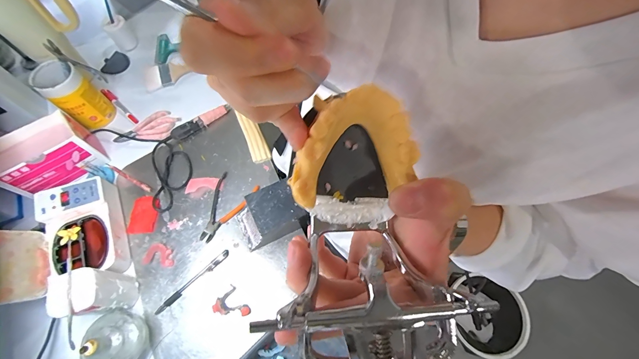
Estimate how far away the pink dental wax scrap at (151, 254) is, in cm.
54.7
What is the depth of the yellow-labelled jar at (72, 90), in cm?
61.4
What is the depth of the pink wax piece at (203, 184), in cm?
60.5
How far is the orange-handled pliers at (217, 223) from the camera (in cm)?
58.7
